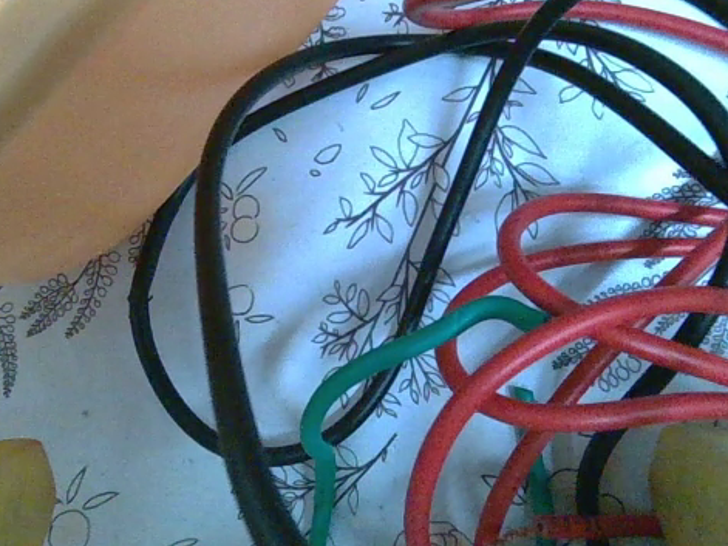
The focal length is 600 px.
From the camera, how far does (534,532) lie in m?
0.101

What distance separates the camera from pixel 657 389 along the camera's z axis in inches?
3.80

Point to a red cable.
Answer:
[564,336]

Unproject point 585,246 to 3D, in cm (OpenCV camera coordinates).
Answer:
(3.7, -0.4, 10.1)

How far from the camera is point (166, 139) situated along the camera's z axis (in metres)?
0.083

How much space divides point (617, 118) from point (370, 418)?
0.218 feet

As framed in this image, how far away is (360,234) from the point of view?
106 millimetres

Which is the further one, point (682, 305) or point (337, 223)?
point (337, 223)

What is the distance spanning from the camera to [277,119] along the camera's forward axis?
0.357ft

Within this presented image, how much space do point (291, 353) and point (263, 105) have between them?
0.148 ft

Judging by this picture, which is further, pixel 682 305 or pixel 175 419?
pixel 175 419

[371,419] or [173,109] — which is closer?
[173,109]

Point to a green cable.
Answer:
(394,359)

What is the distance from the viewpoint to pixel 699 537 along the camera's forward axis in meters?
0.086

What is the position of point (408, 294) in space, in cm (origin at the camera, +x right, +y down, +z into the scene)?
(0.8, 0.4, 10.5)

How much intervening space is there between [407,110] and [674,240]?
50 millimetres

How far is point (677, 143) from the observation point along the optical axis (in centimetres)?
8.5

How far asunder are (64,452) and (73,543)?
0.016m

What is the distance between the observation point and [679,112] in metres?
0.102

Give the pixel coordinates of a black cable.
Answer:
(217, 274)
